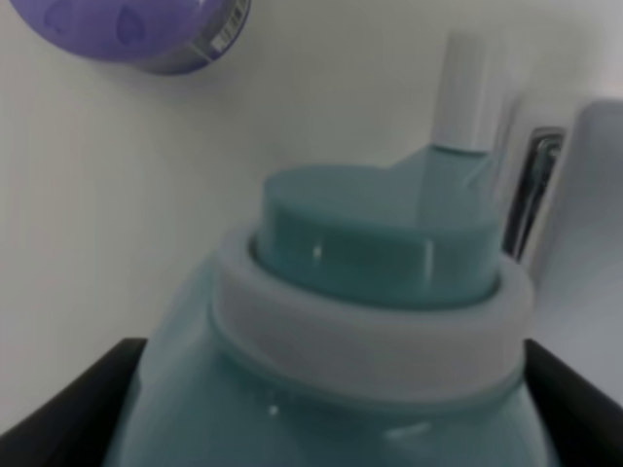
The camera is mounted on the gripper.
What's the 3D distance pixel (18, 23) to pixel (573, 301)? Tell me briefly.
23.2 centimeters or so.

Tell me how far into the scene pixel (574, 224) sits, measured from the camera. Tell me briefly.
20.6 centimeters.

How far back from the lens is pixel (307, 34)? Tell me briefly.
About 21.7 centimeters.

